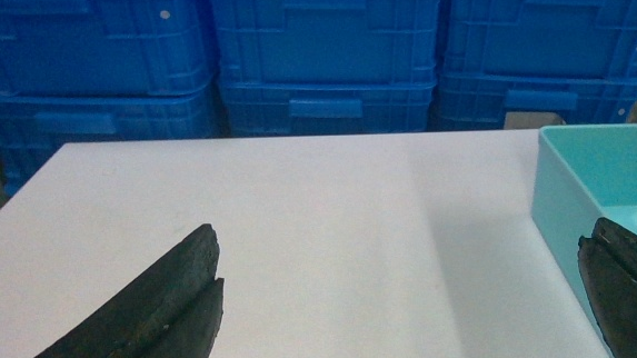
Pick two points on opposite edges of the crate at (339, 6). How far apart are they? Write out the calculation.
True size ≈ 28.6 cm
Endpoints: (212, 6), (437, 6)
Apparent size = 437 − 212 = 225 px
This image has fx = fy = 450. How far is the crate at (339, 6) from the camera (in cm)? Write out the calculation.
Depth = focal length × true size ÷ apparent size = 450 × 28.6 ÷ 225 = 57.2 cm
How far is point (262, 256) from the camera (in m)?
0.42
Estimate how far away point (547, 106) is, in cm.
67.0
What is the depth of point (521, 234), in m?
0.45
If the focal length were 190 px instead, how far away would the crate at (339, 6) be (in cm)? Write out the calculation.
Depth = focal length × true size ÷ apparent size = 190 × 28.6 ÷ 225 = 24.2 cm
